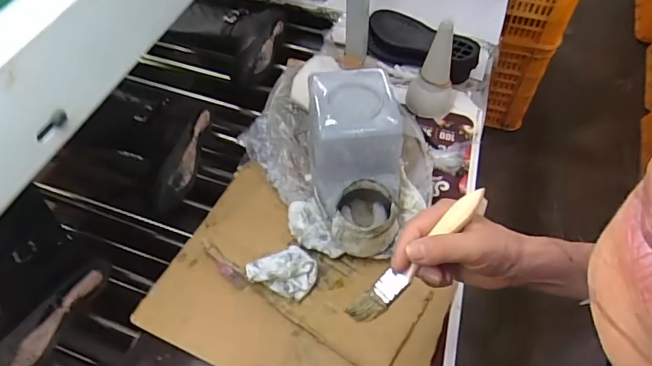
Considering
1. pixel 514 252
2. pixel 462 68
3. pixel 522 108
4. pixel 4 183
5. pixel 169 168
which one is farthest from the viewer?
pixel 522 108

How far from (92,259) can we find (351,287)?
1.099ft

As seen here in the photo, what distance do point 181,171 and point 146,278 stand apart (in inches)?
6.11

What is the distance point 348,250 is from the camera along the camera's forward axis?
0.54 metres

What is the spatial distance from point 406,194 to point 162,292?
1.047 ft

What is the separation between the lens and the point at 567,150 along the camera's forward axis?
5.777 ft

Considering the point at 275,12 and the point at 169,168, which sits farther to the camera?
the point at 275,12

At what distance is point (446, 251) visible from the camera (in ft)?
1.19

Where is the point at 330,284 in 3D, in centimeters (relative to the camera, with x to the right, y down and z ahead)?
(0.5, 11.8, 53.3)

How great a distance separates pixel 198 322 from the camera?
51.8 cm

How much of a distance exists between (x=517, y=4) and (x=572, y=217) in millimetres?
955

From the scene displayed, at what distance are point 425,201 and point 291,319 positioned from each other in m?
0.22

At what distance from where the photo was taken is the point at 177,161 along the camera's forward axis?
0.65 m

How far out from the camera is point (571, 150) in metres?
1.76

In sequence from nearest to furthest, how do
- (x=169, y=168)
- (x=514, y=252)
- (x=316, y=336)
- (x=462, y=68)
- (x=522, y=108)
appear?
(x=514, y=252) < (x=316, y=336) < (x=169, y=168) < (x=462, y=68) < (x=522, y=108)

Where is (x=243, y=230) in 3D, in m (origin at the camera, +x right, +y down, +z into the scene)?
(-0.104, 0.060, 0.578)

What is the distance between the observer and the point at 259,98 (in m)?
0.84

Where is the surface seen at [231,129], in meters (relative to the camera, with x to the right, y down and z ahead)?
(-0.171, -0.098, 0.833)

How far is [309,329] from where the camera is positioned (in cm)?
49.9

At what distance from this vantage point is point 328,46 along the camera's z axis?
0.77 metres

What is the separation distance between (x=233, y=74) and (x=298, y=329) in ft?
1.57

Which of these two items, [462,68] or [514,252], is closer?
[514,252]

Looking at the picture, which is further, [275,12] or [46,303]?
[275,12]
